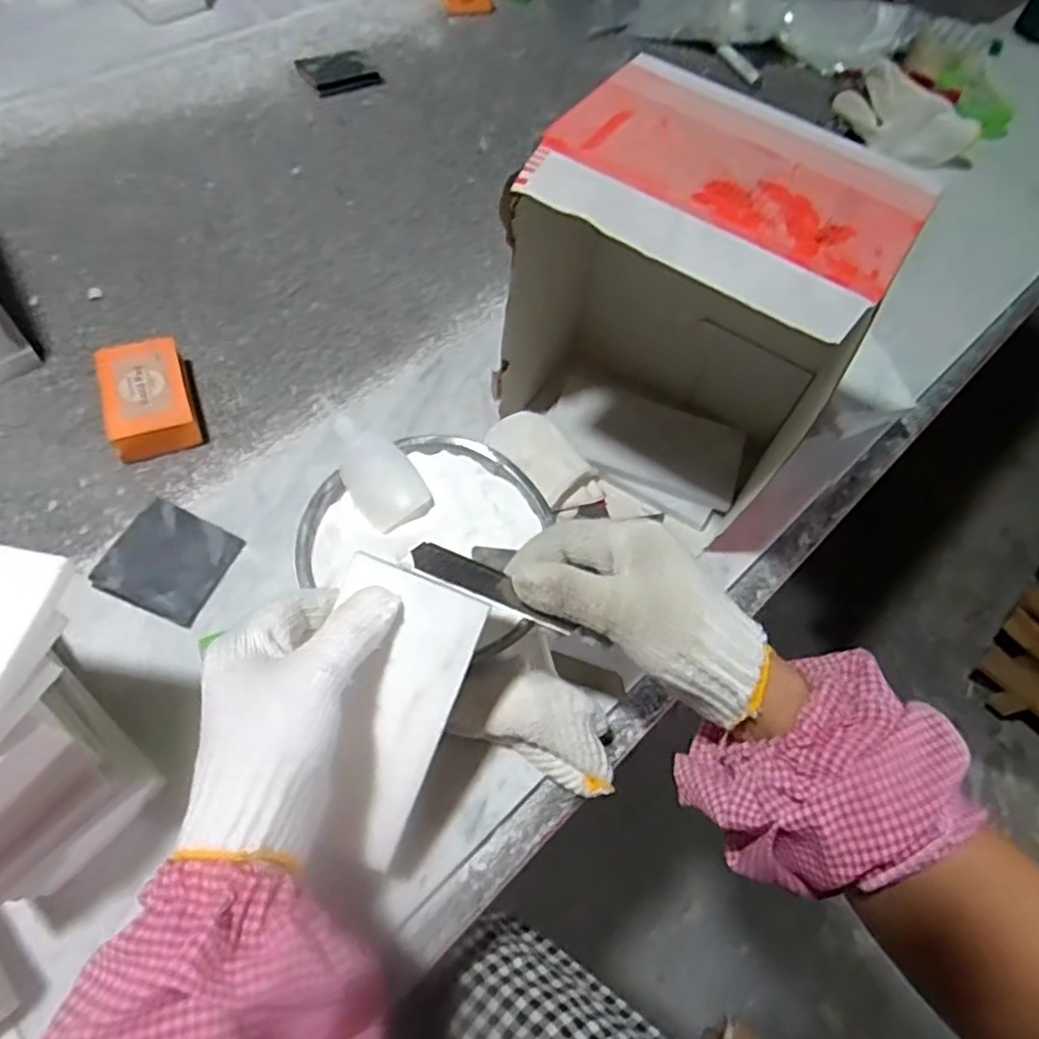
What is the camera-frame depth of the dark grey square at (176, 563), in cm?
45.7
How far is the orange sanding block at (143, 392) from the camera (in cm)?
53.2
